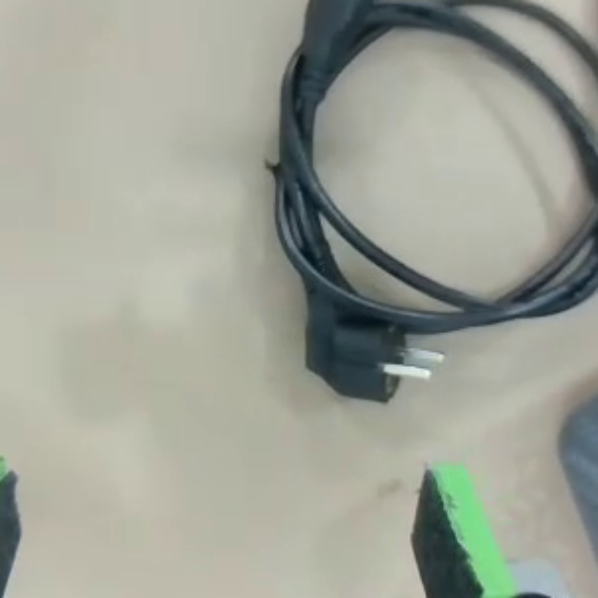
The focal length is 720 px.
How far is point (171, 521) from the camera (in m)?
0.309
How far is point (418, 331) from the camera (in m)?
0.292
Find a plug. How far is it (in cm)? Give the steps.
Pixel: (363, 357)
Endpoints: (346, 397), (377, 322)
Size in pixels = √((377 − 346)² + (397 − 322)²) = 81 px
Physical size ≈ 3.2 cm
Distance from the camera = focal length × physical size ÷ size in pixels = 720 × 3.2 ÷ 81 = 28.4 cm
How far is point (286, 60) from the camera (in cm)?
29.5
